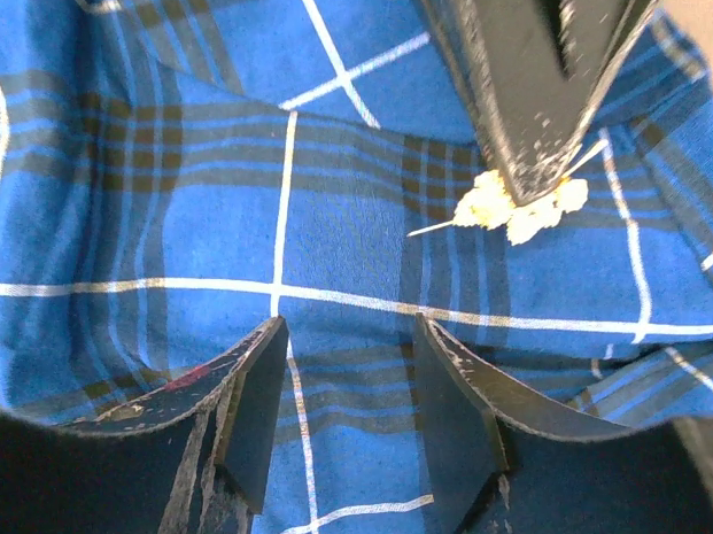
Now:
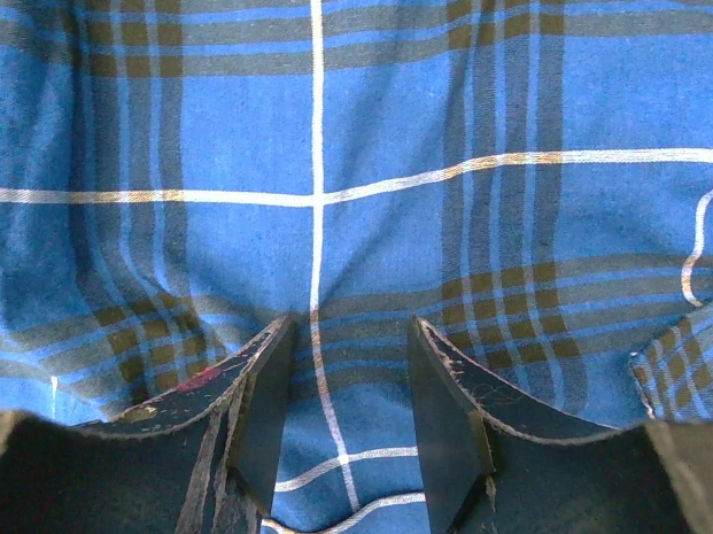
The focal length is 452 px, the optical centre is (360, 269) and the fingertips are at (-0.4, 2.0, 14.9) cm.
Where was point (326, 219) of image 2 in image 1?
[281, 307]
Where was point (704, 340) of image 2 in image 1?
[602, 408]
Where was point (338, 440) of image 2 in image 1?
[311, 501]
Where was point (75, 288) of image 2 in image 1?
[68, 367]
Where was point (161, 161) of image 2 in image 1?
[145, 255]
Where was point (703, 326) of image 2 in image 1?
[600, 397]
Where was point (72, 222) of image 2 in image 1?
[70, 309]
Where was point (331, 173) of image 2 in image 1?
[289, 269]
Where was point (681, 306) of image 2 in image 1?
[588, 379]
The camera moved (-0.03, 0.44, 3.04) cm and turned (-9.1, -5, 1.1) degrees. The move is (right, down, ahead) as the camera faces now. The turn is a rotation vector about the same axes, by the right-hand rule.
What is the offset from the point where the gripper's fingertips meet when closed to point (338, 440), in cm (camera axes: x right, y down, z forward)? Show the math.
Match in image 1: (311, 501)
Lens distortion: too large to triangulate
Estimated depth ≈ 14.8 cm
Right of the camera = (x − centre x) × depth / focal length = (338 − 360) × 14.8 / 452 = -0.7 cm
Down from the camera = (y − centre y) × depth / focal length = (440 − 269) × 14.8 / 452 = 5.6 cm
Offset = (right, down, depth) − fingertips = (-0.7, 5.6, 14.8) − (-0.4, 2.0, 14.9) = (-0.3, 3.6, -0.1) cm
Would the fingertips close on that exact spot? no
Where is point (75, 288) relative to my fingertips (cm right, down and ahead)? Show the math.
Match in image 1: (68, 367)
Lens distortion: small
Without the rotation = (68, 367) rotated by (9.1, 5, -1.1) degrees = (128, 296)
Shift in x = 128 − 75 = 53 px
Pixels from centre = 128 − 360 = -232 px
Depth = (focal length × move right − pixels from centre × move ahead) / shift = (452 × (-0.03) − (-232) × 3.04) / 53 = (-13.56 − (-705.28)) / 53 = 691.72 / 53 = 13.1 cm
Right of the camera = (x − centre x) × depth / focal length = (75 − 360) × 13.1 / 452 = -8.3 cm
Down from the camera = (y − centre y) × depth / focal length = (288 − 269) × 13.1 / 452 = 0.6 cm
Offset = (right, down, depth) − fingertips = (-8.3, 0.6, 13.1) − (-0.4, 2.0, 14.9) = (-7.9, -1.4, -1.8) cm
Would the fingertips close on that exact spot? no
